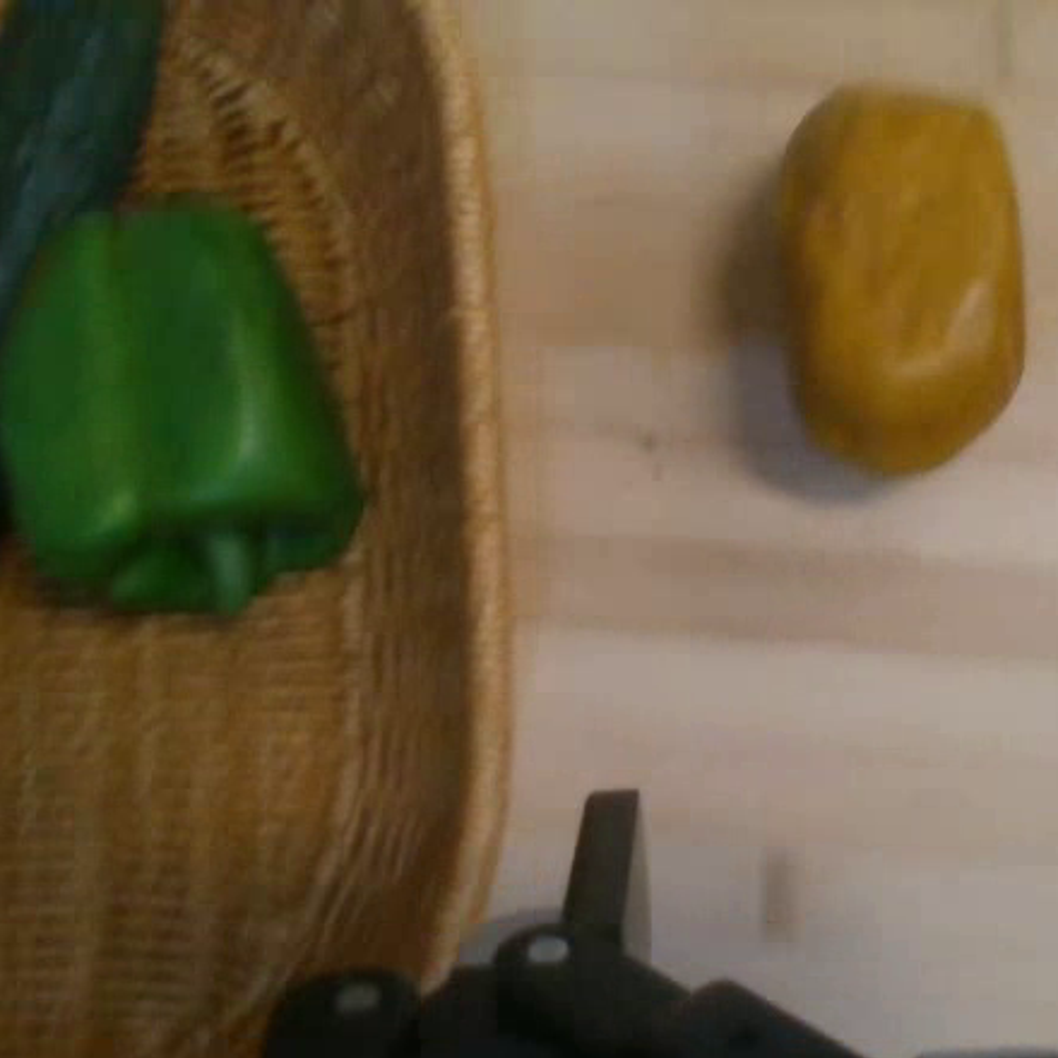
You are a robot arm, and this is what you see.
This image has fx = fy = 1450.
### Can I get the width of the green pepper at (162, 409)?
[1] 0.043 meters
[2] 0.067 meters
2

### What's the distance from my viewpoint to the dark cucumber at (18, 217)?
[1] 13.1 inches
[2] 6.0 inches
1

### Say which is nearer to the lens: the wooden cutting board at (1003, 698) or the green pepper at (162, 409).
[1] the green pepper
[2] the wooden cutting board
1

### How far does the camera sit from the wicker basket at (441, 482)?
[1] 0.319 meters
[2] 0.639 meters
1

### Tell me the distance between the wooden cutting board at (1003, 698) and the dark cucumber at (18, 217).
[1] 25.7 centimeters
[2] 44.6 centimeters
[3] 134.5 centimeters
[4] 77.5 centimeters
1

